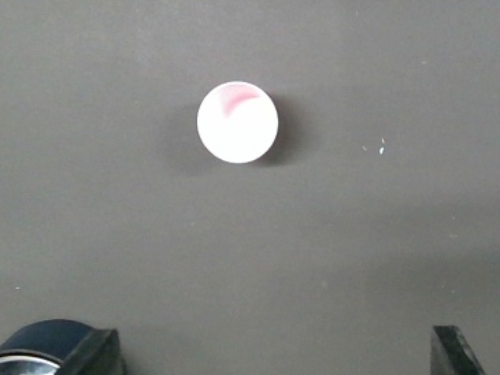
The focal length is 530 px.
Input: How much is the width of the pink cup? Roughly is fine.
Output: 80 millimeters
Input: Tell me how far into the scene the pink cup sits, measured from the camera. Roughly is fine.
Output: 518 millimeters
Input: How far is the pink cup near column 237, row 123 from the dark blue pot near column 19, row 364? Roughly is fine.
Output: 345 millimeters
